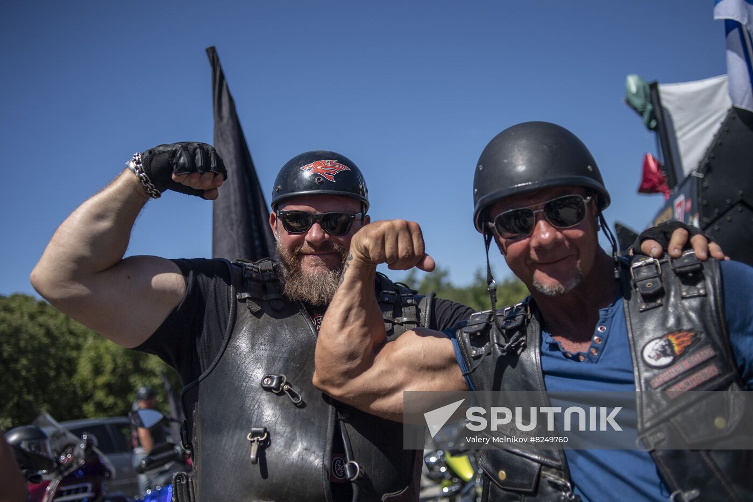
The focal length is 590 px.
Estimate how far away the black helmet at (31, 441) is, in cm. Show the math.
Endpoints: (5, 434), (50, 448)
Real span: about 35.3 cm
Apparent span = sqrt((50 - 5)^2 + (448 - 434)^2) = 47 px
Depth = focal length * real span / apparent span = 590 * 35.3 / 47 = 443.1 cm
